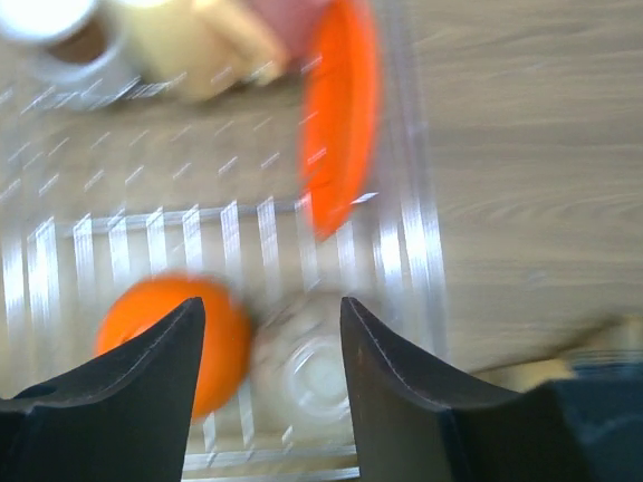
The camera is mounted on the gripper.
In the photo, the dish rack near (58, 205) is found to the left of the gripper.
The Euclidean distance from the gripper fingertips to the orange plate near (344, 85) is 0.161 m.
The along-axis distance from the fingertips to the dish rack near (58, 205) works out to 0.196 m.
I need to move sideways to line up with the orange bowl near (145, 304), and the move is 0.089 m left.
Depth-wise, along the approach, the orange bowl near (145, 304) lies in front of the fingers by 0.081 m.
